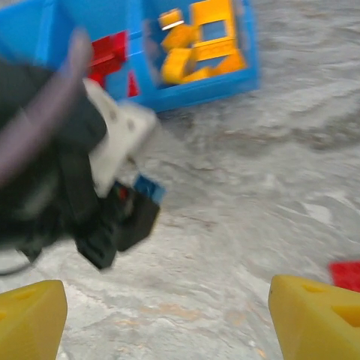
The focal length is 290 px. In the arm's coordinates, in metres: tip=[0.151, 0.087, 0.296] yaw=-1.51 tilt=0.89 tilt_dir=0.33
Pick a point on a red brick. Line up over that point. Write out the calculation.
Red brick: pixel (350, 276)
Going straight down, the gripper lands at: (242, 300)
Error right in the picture ≈ 0.114 m
Error up in the picture ≈ 0.021 m
Picture right, in the arm's axes = (cos(yaw), sin(yaw)) = (cos(-1.51), sin(-1.51)) = (0.061, -0.998)
Picture up, in the arm's axes = (-sin(yaw), cos(yaw)) = (0.998, 0.061)
Move = error right × picture right + error up × picture up = 0.114 × (0.061, -0.998) + 0.021 × (0.998, 0.061) = (0.028, -0.112) m
Goal = tip + move = (0.151, 0.087) + (0.028, -0.112) = (0.179, -0.025) m
Distance to move = √(0.028² + (-0.112)²) = 0.115 m
Lined up already (within 0.02 m)? 0.115 ≥ 0.02, so no
